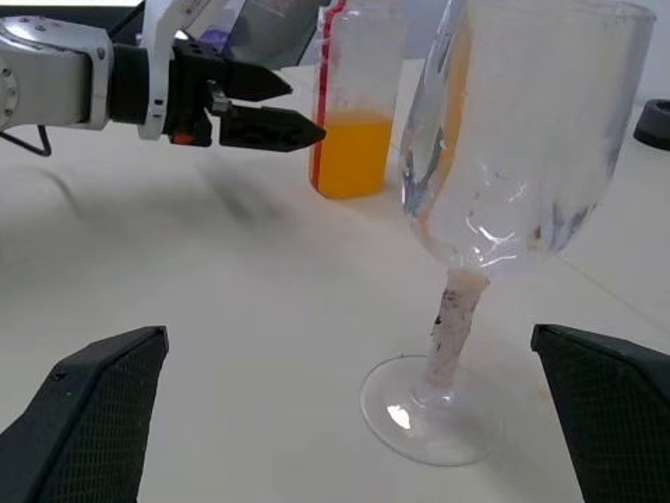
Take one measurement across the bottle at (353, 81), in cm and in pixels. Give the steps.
Actual size ≈ 5.9 cm
Opposite edges: (317, 79), (397, 84)
Size in pixels = √((397 - 317)² + (84 - 79)²) = 80 px
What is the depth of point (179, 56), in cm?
35.0
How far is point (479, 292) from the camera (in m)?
0.206
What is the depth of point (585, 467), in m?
0.087
